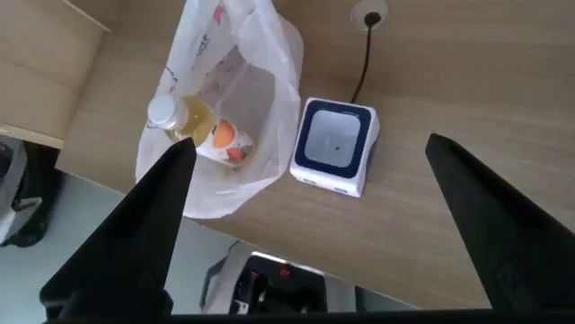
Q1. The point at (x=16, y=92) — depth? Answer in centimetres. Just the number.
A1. 57.0

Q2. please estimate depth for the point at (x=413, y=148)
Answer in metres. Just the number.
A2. 0.391

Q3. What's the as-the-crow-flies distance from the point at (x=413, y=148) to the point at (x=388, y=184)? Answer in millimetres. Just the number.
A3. 59

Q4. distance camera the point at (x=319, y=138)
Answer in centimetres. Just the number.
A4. 37.7

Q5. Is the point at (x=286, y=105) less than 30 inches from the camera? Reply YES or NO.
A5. YES

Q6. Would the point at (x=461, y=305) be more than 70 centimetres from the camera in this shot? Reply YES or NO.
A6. NO

